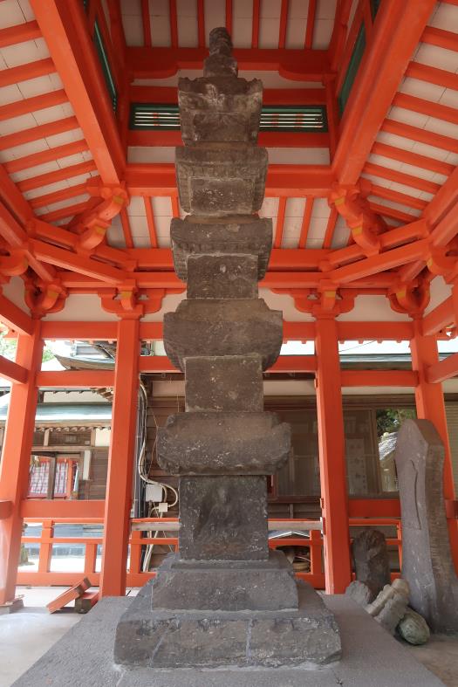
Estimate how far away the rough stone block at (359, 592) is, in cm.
503.9
